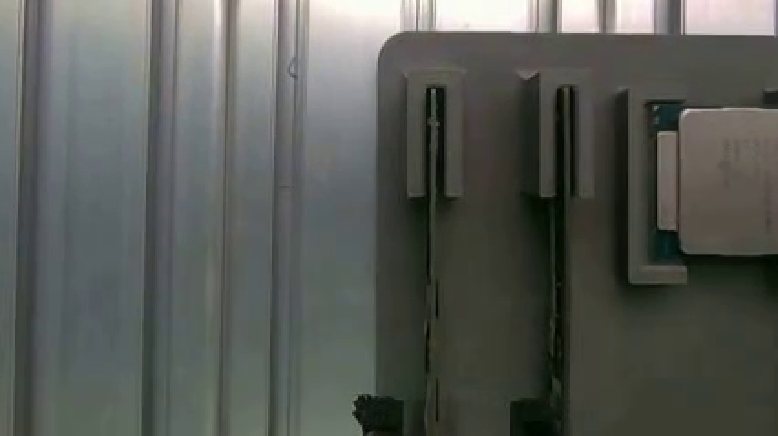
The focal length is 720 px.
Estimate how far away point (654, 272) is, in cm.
20.9
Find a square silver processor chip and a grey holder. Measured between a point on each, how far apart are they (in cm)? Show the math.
Square silver processor chip: at (740, 181), depth ≈ 20.8 cm
Grey holder: at (497, 343), depth ≈ 21.8 cm
Offset in the image plane ≈ 8.5 cm
Depth offset = 21.8 - 20.8 = 1.0 cm
Distance = √(offset in the image plane² + depth offset²) = √(8.5² + 1.0²) = 8.6 cm
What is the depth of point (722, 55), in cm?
22.3
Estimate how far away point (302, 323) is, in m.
0.223
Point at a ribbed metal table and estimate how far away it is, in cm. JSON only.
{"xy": [114, 218], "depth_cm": 22.3}
